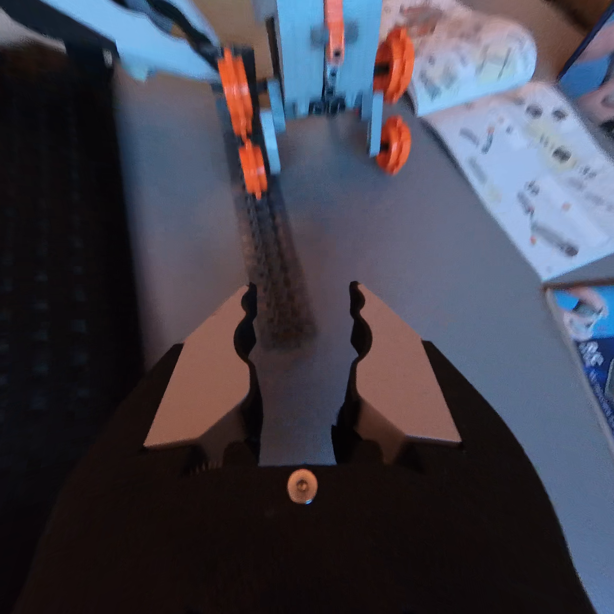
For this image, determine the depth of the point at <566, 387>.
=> Depth: 166 mm.
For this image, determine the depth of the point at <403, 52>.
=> Depth: 170 mm.
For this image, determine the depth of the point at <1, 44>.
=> Depth: 254 mm.
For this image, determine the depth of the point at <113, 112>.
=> Depth: 250 mm.
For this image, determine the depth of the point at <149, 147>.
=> Depth: 238 mm.
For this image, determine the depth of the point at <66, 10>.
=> Depth: 149 mm.
